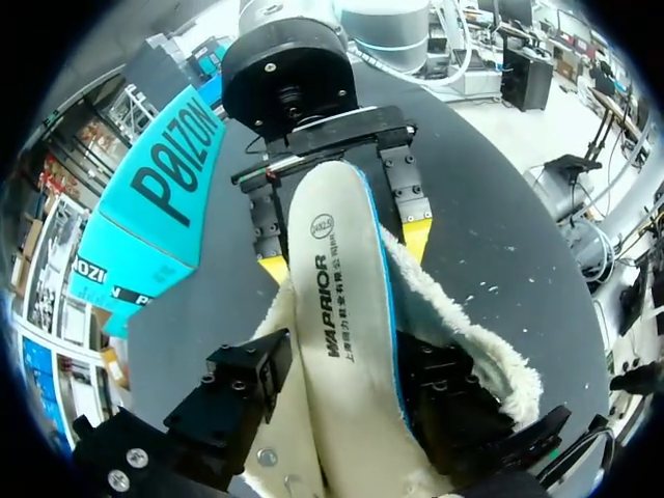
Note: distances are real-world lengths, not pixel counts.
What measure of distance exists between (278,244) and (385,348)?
0.094 meters

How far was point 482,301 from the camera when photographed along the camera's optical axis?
131 millimetres

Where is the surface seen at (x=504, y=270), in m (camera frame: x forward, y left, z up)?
(0.132, -0.126, -0.011)

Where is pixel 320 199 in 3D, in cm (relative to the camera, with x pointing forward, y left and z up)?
(12.0, 1.1, 3.1)

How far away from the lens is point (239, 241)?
0.228 m

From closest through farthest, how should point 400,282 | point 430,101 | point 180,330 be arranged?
point 400,282, point 180,330, point 430,101

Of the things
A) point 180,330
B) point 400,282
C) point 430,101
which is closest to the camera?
point 400,282

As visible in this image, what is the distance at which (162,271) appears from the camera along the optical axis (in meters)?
0.209

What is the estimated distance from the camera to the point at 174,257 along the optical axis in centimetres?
20.3

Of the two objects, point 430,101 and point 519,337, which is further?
point 430,101

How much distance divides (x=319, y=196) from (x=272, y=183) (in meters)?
0.048

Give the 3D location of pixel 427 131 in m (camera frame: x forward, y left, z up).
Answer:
(0.211, -0.104, 0.145)

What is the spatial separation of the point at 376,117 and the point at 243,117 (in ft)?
0.263

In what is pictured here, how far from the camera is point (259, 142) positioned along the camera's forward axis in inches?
12.21

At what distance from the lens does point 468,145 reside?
0.613 ft

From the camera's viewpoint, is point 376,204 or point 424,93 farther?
point 424,93

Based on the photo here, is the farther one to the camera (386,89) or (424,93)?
(386,89)

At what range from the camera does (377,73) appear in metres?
0.322

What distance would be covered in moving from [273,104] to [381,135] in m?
0.068

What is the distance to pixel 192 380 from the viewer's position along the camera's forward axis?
17.8 centimetres

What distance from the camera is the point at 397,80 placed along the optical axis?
11.31 inches

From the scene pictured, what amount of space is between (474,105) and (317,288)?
1.941 m

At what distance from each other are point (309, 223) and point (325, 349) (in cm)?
6.9
